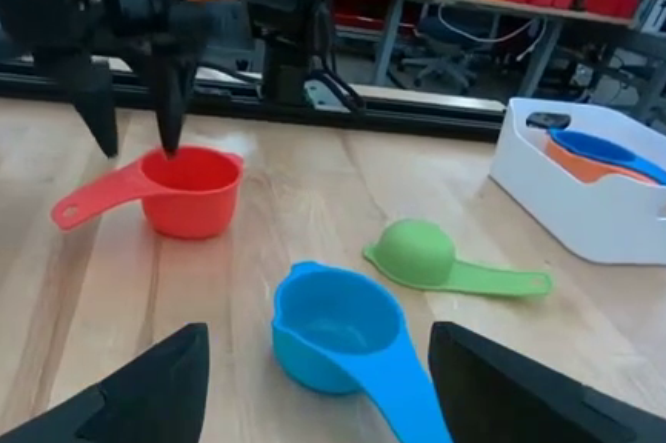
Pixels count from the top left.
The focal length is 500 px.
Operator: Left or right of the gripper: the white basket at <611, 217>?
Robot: right
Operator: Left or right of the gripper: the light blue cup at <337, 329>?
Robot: right
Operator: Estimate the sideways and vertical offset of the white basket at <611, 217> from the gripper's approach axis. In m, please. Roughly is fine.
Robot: 0.26 right, then 0.05 down
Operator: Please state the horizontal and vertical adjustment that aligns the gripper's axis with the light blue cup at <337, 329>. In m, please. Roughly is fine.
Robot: 0.03 right, then 0.09 down
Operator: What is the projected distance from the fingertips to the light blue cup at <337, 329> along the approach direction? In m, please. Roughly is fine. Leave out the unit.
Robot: 0.17
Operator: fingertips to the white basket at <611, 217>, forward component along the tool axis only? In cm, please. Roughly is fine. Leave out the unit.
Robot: 29
